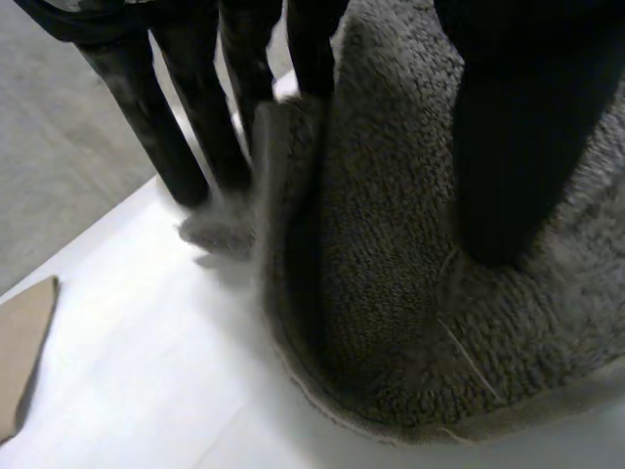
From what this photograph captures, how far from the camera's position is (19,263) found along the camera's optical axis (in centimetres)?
53.5

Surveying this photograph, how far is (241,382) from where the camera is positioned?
0.156 m

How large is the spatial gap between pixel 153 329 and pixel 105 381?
0.114 feet

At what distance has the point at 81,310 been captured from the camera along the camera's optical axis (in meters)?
0.298

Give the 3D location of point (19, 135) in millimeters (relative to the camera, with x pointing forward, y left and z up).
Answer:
(516, 400, 139)

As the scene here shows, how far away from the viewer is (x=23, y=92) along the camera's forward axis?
1.680 feet

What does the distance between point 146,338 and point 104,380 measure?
29mm

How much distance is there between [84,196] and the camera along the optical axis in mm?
572

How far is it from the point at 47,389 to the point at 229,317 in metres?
0.129

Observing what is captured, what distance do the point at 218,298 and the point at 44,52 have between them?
524 millimetres

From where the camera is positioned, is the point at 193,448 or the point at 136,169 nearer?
the point at 193,448

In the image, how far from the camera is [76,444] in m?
0.174

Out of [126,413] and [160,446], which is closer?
[160,446]

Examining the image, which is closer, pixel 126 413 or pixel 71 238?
pixel 126 413

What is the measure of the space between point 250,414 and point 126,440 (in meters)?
0.062

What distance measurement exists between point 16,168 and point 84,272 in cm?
26.2

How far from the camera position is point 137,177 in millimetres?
613

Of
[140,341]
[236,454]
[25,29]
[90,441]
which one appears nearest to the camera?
[236,454]

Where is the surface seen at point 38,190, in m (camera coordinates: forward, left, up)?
(0.537, 0.389, 0.068)

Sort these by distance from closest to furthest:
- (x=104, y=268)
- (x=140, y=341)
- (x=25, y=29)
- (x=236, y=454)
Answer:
(x=236, y=454)
(x=140, y=341)
(x=104, y=268)
(x=25, y=29)

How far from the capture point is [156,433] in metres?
0.156

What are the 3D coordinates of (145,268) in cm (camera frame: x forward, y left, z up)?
(29.7, 13.1, -2.4)

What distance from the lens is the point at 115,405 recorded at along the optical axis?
0.181 m
